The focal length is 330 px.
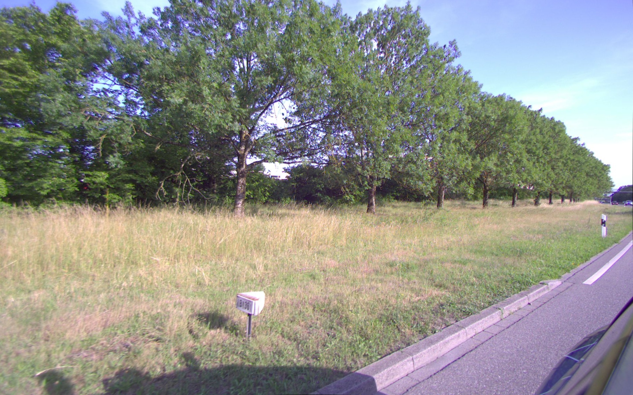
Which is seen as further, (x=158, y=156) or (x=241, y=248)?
(x=158, y=156)

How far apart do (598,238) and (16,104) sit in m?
25.1

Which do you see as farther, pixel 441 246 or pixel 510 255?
pixel 441 246

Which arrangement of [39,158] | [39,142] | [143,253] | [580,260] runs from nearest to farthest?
[143,253], [580,260], [39,142], [39,158]

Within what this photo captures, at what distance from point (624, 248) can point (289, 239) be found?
10.5 m

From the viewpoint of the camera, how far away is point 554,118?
41.0 metres

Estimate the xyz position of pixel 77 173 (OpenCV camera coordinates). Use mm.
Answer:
(-10214, -854, 14266)

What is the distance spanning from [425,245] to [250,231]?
5317 millimetres

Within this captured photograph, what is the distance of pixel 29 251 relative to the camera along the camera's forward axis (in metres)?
6.60

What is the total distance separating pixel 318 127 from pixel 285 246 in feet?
31.5

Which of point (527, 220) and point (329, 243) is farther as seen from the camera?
point (527, 220)

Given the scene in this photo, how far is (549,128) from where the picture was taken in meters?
37.9

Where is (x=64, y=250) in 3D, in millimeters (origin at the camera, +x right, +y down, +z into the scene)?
(-4753, 1058, 6281)

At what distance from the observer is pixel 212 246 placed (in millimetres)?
8078

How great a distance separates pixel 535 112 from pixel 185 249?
141 ft

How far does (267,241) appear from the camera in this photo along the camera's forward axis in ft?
28.4

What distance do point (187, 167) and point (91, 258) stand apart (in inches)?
653

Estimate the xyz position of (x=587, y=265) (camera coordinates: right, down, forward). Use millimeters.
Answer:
(6313, 1584, 7497)

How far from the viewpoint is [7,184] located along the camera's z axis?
12.7 m

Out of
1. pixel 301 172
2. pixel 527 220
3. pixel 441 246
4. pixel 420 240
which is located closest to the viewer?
pixel 441 246

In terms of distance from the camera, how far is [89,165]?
16.4 meters

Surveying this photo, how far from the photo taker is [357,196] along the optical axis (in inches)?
1211

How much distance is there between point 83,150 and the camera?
16.2 metres
